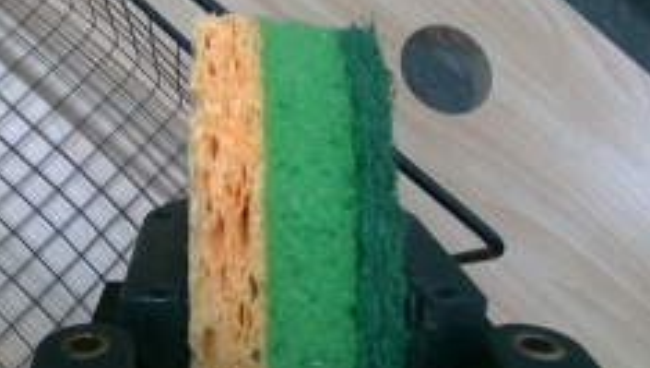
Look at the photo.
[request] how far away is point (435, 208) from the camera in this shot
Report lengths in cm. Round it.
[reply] Point (435, 208) sits about 29cm away.
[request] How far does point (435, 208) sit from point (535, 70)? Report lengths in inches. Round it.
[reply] The distance is about 4in.
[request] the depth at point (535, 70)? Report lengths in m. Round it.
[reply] 0.34m from the camera.
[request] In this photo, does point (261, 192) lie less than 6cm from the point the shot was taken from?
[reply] No.
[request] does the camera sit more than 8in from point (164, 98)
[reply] Yes.
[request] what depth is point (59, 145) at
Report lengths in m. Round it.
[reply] Maybe 0.24m.
